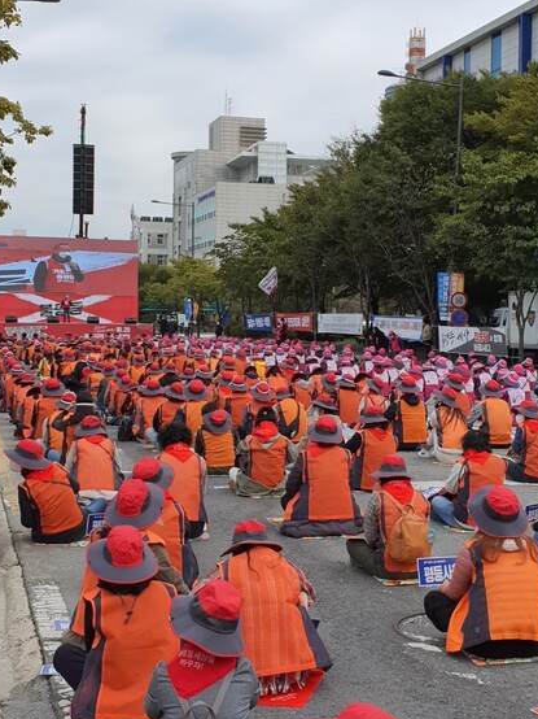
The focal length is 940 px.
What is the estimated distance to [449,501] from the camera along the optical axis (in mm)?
9904

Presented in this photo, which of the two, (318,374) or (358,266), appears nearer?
(318,374)

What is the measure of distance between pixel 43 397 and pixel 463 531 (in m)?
7.72

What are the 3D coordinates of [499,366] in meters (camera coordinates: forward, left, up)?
(20.92, -5.16, -0.16)

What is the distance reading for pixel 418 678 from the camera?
5.83 meters

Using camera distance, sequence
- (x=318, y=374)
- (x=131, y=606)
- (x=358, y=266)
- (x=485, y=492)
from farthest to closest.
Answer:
(x=358, y=266), (x=318, y=374), (x=485, y=492), (x=131, y=606)

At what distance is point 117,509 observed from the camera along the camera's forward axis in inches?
239

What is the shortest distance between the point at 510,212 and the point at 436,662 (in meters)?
27.1

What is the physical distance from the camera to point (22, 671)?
6.02 m

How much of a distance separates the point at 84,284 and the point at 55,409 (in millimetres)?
38480

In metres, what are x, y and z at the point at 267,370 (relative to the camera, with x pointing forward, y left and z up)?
(20.79, 0.03, -0.24)

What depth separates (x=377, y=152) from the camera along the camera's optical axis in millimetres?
42050

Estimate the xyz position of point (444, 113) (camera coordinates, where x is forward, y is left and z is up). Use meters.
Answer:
(40.84, -7.66, 10.75)

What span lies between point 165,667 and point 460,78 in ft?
120

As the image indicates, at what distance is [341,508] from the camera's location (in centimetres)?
949

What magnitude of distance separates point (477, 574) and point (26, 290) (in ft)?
157

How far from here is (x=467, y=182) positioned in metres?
33.8

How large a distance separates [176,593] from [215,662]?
146cm

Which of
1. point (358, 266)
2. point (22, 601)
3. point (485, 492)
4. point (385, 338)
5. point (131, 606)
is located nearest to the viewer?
point (131, 606)

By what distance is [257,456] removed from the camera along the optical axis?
1166cm

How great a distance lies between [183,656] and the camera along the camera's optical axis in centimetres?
400

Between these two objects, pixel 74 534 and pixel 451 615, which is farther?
pixel 74 534

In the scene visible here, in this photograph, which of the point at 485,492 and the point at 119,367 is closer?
the point at 485,492
